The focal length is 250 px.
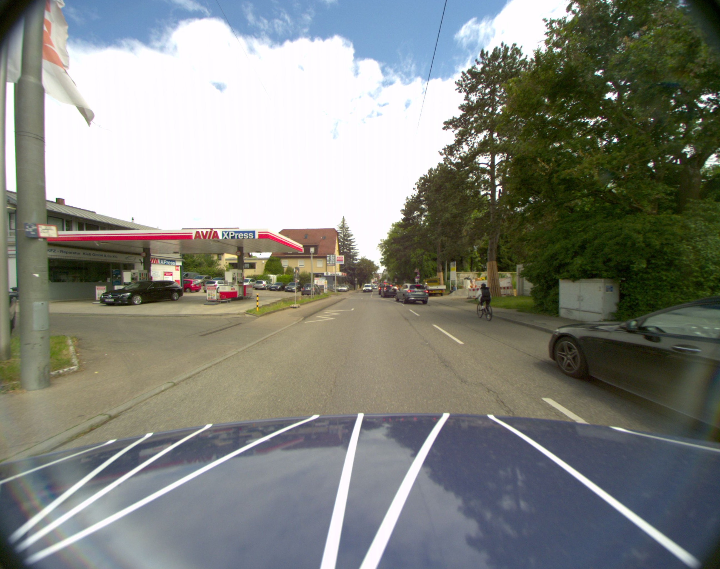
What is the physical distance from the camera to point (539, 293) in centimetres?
1210

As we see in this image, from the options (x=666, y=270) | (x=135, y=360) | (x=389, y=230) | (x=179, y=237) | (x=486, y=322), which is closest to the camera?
(x=135, y=360)

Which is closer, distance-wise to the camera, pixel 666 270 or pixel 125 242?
pixel 666 270

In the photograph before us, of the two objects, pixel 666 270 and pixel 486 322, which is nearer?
pixel 666 270

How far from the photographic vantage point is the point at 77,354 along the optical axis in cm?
604

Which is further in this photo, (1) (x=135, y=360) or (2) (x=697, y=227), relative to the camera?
(2) (x=697, y=227)

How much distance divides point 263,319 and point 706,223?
15347mm

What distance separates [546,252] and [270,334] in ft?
38.6

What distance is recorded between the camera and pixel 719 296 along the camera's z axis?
6363 mm

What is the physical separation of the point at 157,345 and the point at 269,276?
3707cm

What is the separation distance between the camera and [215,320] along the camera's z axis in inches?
440

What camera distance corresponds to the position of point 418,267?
157 feet

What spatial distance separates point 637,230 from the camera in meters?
7.26

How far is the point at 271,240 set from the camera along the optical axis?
1517 centimetres

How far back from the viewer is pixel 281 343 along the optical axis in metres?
7.64

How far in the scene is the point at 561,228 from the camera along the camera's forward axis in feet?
33.3

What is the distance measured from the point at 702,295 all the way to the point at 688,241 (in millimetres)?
1500

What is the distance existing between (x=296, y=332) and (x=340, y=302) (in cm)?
1493

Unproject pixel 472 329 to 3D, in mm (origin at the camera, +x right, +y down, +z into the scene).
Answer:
(3925, 1472, 8934)

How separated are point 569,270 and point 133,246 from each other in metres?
24.9

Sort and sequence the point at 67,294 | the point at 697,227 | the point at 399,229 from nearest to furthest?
the point at 697,227
the point at 67,294
the point at 399,229

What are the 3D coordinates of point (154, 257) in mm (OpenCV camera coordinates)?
(-19297, -2752, 23539)

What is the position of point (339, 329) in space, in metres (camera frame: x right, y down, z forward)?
(-0.83, 1.62, 9.76)
